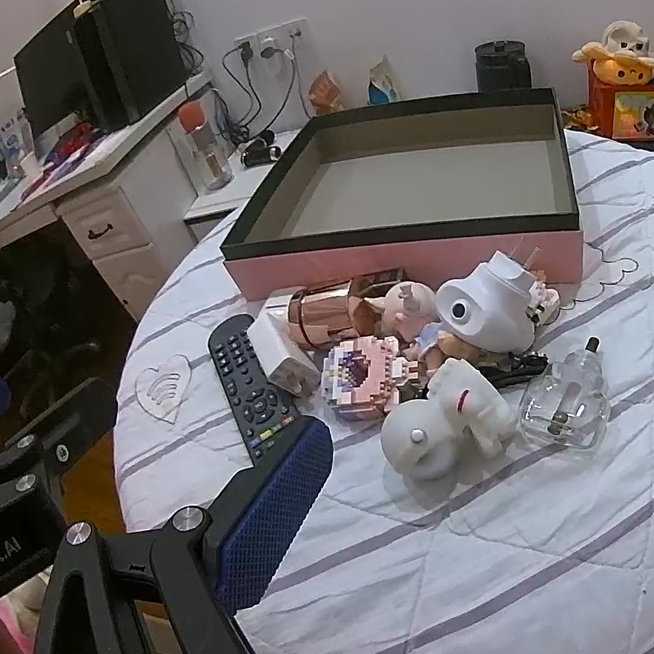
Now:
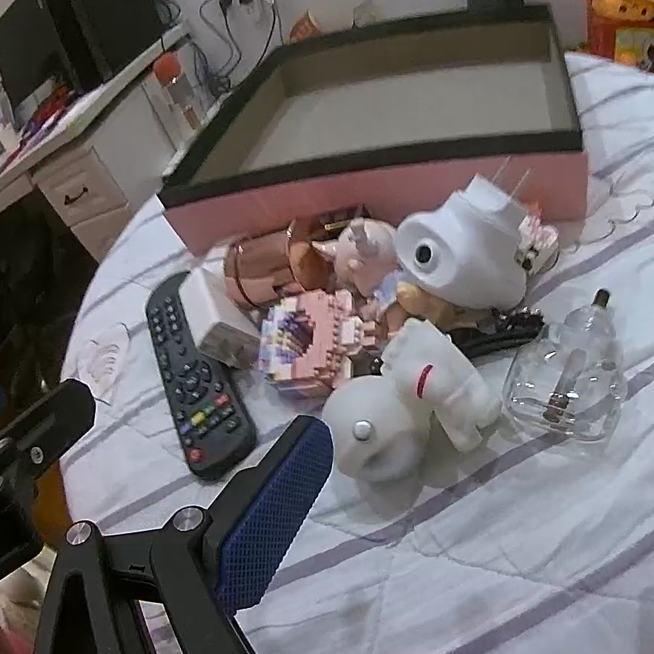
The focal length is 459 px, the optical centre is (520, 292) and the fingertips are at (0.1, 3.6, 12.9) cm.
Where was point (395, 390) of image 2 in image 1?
[439, 408]
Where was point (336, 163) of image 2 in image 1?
[379, 234]
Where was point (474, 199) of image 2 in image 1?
[496, 269]
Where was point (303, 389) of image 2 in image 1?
[360, 412]
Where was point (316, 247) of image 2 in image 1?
[368, 301]
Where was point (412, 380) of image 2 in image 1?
[453, 401]
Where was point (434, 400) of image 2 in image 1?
[470, 414]
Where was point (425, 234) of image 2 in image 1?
[460, 295]
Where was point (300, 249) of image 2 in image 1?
[354, 303]
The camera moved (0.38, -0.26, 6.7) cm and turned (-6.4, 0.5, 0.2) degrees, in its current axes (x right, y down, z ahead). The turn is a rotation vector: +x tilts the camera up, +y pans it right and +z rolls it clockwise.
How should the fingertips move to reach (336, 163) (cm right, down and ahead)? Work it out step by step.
Same point in image 1: (379, 234)
Lens distortion: too large to triangulate
Depth by eye ≈ 23.0 cm
Right of the camera ≈ -10.1 cm
Down from the camera ≈ -7.1 cm
From the fingertips = (right, down, depth) - fingertips = (-10.1, -7.1, 23.0) - (0.1, 3.6, 12.9) = (-10.2, -10.7, 10.1) cm
Between the fingers? no
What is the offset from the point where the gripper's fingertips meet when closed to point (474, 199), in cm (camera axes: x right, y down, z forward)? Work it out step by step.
Same point in image 1: (496, 269)
Lens distortion: too large to triangulate
Depth by eye ≈ 19.5 cm
Right of the camera ≈ -2.0 cm
Down from the camera ≈ -4.1 cm
From the fingertips = (right, down, depth) - fingertips = (-2.0, -4.1, 19.5) - (0.1, 3.6, 12.9) = (-2.1, -7.7, 6.6) cm
Between the fingers? no
